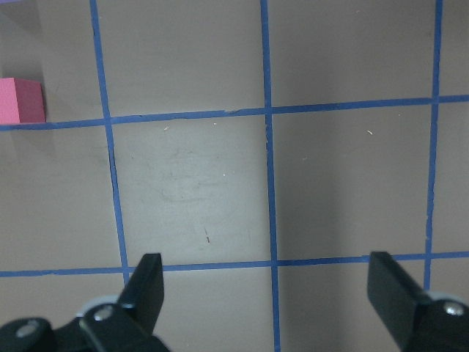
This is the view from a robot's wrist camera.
[request] Looking at this frame, should the TCP go left to align with the pinkish-red block @ (x=22, y=105)? (Y/N)
[reply] Y.
[request] For alignment with the pinkish-red block @ (x=22, y=105), how much vertical motion in the tool frame does the gripper need? Answer in a sentence.
[reply] In the end effector frame, the vertical misalignment between the approach axis and the pinkish-red block @ (x=22, y=105) is 67 mm up.
[request] Tell me whether the jaws would still fall short of the pinkish-red block @ (x=22, y=105) once pushed 140 mm along their axis. (Y/N)
[reply] Y.
